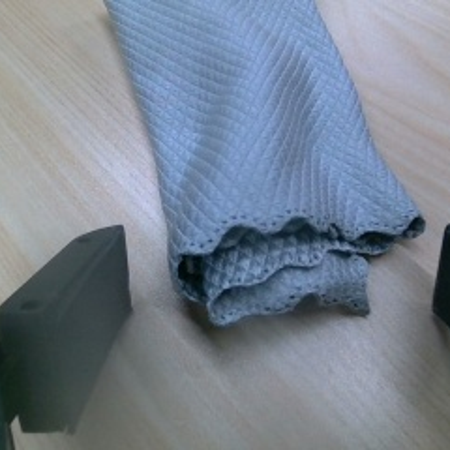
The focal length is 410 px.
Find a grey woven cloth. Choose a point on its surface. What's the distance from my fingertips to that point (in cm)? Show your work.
Where the fingertips would meet: pixel (277, 248), depth: about 11.2 cm
Grey woven cloth: pixel (287, 203), depth: about 9.0 cm
Forward = object depth - fingertip depth = 9.0 - 11.2 = -2.2 cm
Right of the fingertips: about 0.1 cm
Down from the fingertips: about -1.1 cm
Straight-line distance = sqrt(forward^2 + right^2 + down^2) = sqrt((-2.2)^2 + 0.1^2 + (-1.1)^2) = 2.5 cm
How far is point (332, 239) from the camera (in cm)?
9.8
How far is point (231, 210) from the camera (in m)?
0.09
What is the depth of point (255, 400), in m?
0.10
